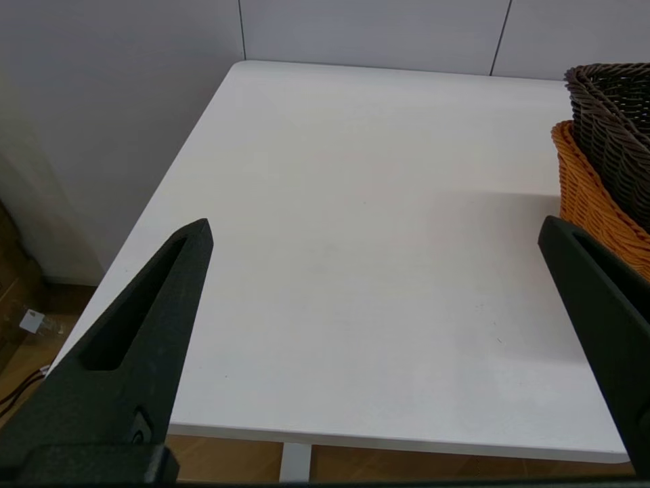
| closer one (pixel (601, 38), pixel (331, 428)) | Pixel (331, 428). |
| pixel (391, 214) z-depth | 0.444 m. |
| point-to-point distance pixel (460, 419)–pixel (391, 214) | 0.218 m. |
